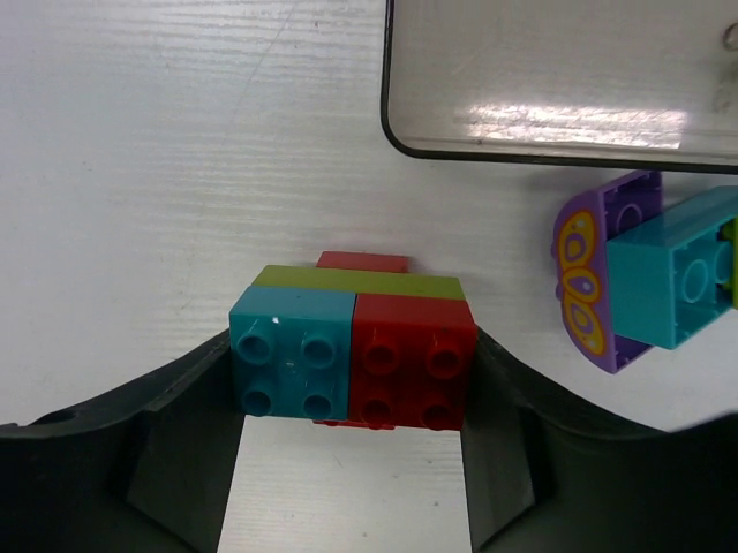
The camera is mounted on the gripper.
Q1. Find the distance between point [614, 25] and the camera.
A: 3.8 inches
B: 5.7 inches
C: 8.7 inches
A1. B

Q2. What's the distance to point [110, 491] from the camera position?
A: 1.5 inches
B: 2.6 inches
A2. B

Q3. Given point [263, 163] and point [52, 388], return the one farther from the camera.
A: point [52, 388]
B: point [263, 163]
A3. A

